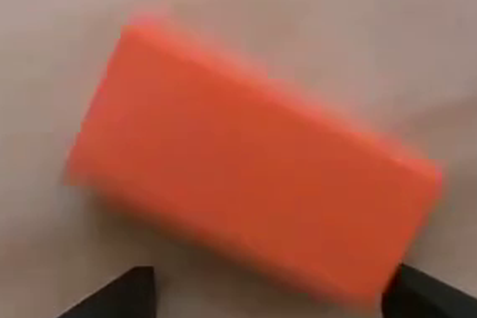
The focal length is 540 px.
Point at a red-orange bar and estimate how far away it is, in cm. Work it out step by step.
Location: (253, 179)
Opposite edges: (96, 91), (406, 250)
Size in the image = sqrt((406 - 96)^2 + (250 - 91)^2) = 348 px
True size: about 5.8 cm
Distance from the camera = focal length * true size / size in the image = 540 * 5.8 / 348 = 9.0 cm
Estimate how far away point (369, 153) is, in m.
0.089
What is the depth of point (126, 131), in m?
0.087
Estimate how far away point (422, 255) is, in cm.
11.5
